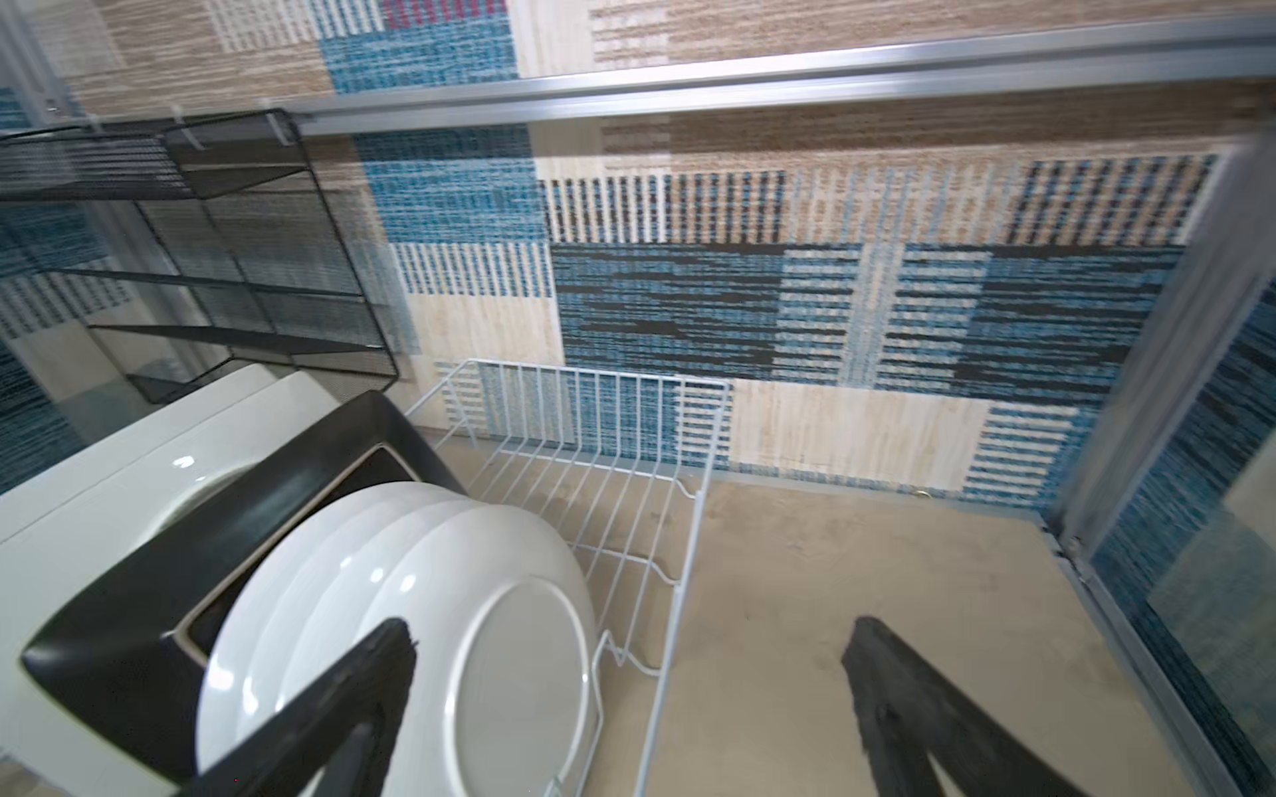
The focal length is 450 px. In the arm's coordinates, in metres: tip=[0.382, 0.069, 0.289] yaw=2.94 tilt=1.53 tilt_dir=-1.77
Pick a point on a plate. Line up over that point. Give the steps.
Plate: pixel (485, 588)
Where the gripper would land: below the image
Offset right in the image ≈ -0.084 m
Offset up in the image ≈ 0.108 m
Image right, in the arm's axes = (cos(yaw), sin(yaw)) = (cos(2.94), sin(2.94)) = (-0.980, 0.200)
Image up, in the arm's axes = (-sin(yaw), cos(yaw)) = (-0.200, -0.980)
Move = offset right × image right + offset up × image up = -0.084 × (-0.980, 0.200) + 0.108 × (-0.200, -0.980) = (0.061, -0.123) m
New position = tip + move = (0.382, 0.069) + (0.061, -0.123) = (0.443, -0.054) m
Length of the move = √(0.061² + (-0.123)²) = 0.137 m
Already lined up (within 0.02 m)? 0.137 ≥ 0.02, so no
